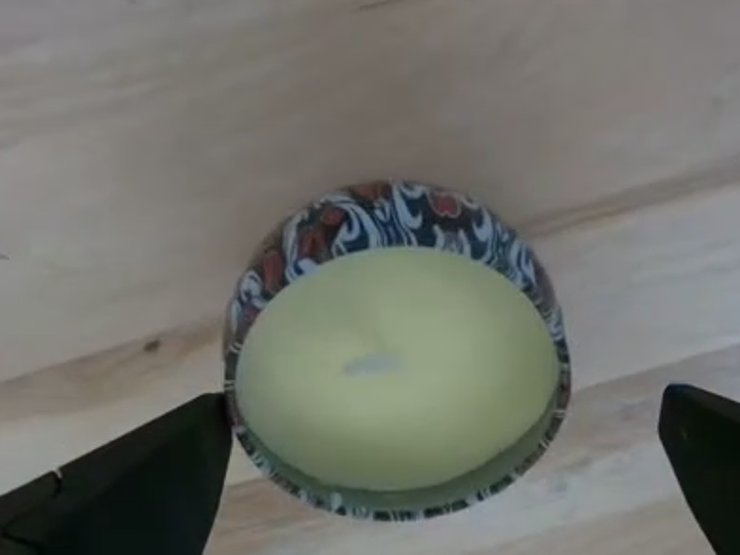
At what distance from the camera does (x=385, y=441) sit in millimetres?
115

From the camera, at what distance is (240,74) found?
11.5 centimetres

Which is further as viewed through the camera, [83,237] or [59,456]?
[59,456]

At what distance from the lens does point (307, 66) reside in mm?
115

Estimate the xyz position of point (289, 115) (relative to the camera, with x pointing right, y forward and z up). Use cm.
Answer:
(-1.5, 11.8, 3.1)

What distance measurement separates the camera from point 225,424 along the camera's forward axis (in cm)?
10.4

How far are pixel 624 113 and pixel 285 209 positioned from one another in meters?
0.07

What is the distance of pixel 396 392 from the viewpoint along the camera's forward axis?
0.364ft

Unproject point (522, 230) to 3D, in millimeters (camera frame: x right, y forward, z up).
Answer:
(32, 129, 10)

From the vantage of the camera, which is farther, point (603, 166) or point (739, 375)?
point (739, 375)

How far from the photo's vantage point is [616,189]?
0.13 m

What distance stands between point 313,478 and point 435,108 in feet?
0.25

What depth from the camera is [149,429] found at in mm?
88

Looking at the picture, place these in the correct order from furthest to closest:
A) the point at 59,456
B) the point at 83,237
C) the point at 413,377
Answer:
1. the point at 59,456
2. the point at 83,237
3. the point at 413,377

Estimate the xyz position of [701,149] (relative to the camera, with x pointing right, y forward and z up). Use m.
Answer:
(0.067, 0.122, 0.026)

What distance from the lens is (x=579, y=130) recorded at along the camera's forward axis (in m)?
0.12

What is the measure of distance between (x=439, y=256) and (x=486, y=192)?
3.6cm

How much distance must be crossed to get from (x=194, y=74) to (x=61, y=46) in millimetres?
24

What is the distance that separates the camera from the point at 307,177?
124 millimetres

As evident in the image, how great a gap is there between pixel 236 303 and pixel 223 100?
4.0 centimetres

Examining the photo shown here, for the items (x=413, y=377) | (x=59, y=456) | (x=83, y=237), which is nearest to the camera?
(x=413, y=377)

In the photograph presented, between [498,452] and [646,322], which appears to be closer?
[498,452]

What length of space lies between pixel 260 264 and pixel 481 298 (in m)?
0.04
